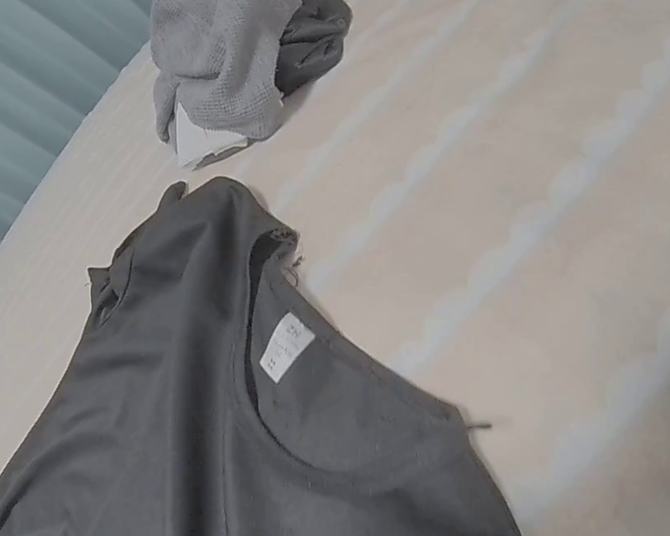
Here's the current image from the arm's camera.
1. How far apart, point to point, are pixel (162, 510) and pixel (428, 338) in m?
~0.174 m.
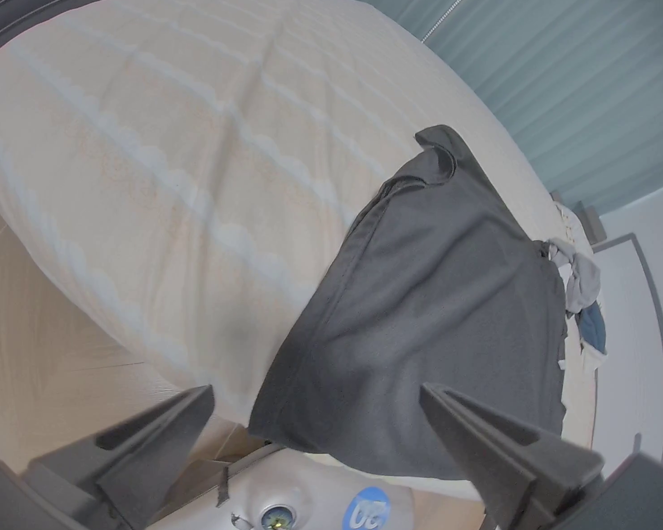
2. How far apart, point to point, are pixel (339, 253) and pixel (407, 239) in m?
~0.071 m.
